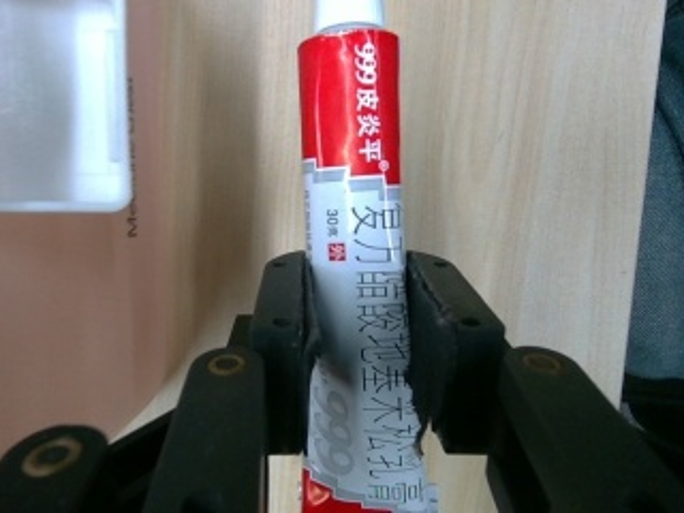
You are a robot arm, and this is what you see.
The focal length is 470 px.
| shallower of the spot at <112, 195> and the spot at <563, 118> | spot at <112, 195> |
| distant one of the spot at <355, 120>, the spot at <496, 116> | spot at <496, 116> |
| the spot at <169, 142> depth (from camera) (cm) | 19.3 |
